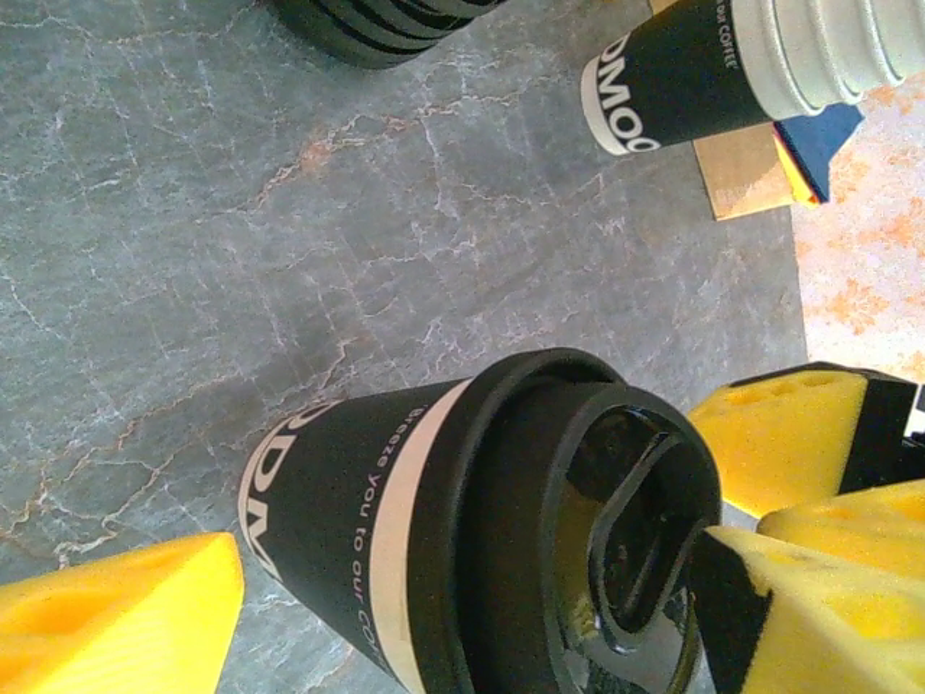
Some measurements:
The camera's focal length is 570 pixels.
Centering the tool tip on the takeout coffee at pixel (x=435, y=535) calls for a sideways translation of 5 mm left.
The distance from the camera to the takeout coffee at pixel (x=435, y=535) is 98 mm.
